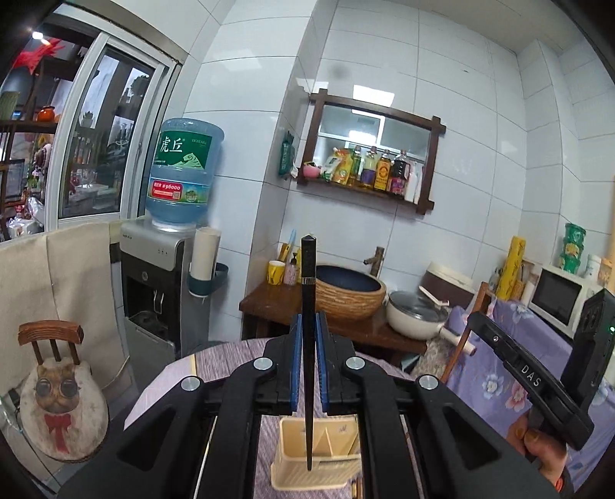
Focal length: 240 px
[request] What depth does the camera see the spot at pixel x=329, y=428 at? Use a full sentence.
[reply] From where the picture was taken, the spot at pixel x=329, y=428 is about 28.4 cm away.
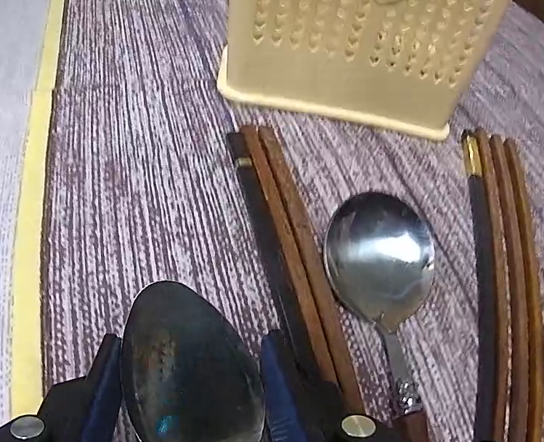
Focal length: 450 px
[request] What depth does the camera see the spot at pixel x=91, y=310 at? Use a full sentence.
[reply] From where the picture was taken, the spot at pixel x=91, y=310 is about 13.7 cm away.
